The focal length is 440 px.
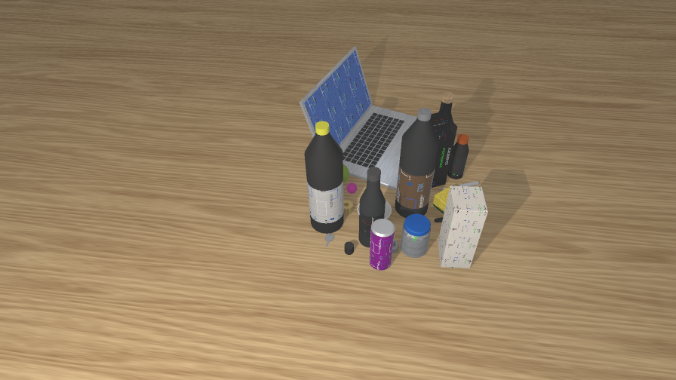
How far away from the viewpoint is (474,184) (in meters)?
1.253

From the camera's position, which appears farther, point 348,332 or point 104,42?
point 104,42

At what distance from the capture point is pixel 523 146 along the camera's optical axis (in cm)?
138.0

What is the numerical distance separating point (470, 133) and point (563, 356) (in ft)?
2.433

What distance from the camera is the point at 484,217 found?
933 millimetres

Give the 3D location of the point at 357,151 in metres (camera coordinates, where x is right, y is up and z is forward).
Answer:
(0.059, 0.119, 1.360)

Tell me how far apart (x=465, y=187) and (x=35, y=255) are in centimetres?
106.0

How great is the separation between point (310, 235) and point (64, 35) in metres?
1.649

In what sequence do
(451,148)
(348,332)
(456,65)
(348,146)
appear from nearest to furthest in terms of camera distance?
(348,332) < (451,148) < (348,146) < (456,65)

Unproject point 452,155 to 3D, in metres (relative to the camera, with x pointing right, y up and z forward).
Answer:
(0.319, 0.096, 1.239)

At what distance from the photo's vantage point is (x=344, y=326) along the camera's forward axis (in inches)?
37.72

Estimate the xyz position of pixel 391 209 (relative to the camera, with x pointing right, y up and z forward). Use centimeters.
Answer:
(13.9, -5.0, 116.4)

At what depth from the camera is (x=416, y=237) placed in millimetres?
1028

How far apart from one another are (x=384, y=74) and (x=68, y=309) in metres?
1.275

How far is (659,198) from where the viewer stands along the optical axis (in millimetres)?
1211

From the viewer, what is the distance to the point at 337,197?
1.067 meters

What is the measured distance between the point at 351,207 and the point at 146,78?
105.2 cm

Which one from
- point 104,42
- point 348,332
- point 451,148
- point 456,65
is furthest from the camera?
point 104,42

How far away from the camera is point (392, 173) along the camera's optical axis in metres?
1.285

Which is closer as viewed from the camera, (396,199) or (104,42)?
(396,199)

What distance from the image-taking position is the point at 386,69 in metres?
1.729

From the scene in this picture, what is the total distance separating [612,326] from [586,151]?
60.4cm

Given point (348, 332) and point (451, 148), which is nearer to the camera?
point (348, 332)
